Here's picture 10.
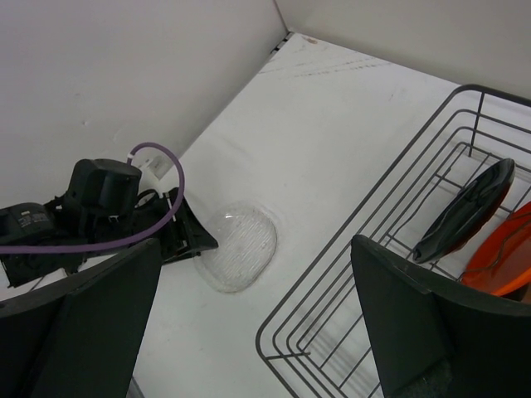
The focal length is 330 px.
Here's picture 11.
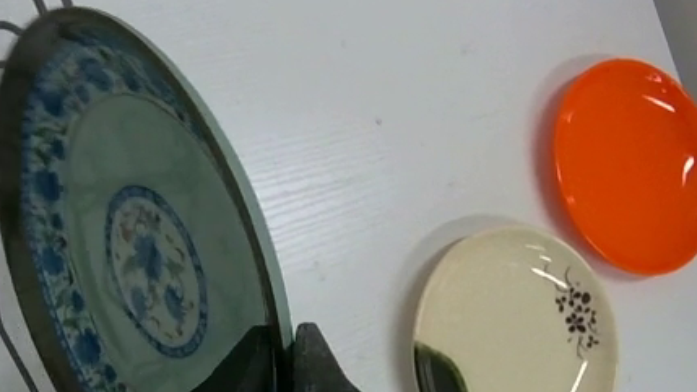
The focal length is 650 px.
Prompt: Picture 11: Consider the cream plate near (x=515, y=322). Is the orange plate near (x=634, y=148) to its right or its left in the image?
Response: Right

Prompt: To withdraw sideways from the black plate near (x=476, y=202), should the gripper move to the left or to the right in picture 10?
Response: Left

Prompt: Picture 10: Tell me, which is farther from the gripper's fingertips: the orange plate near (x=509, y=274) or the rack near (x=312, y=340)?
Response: The rack

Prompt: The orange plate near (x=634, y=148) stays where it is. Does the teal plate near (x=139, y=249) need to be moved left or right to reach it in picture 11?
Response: Right

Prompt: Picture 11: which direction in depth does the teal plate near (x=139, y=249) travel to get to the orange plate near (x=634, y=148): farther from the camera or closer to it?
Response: Farther

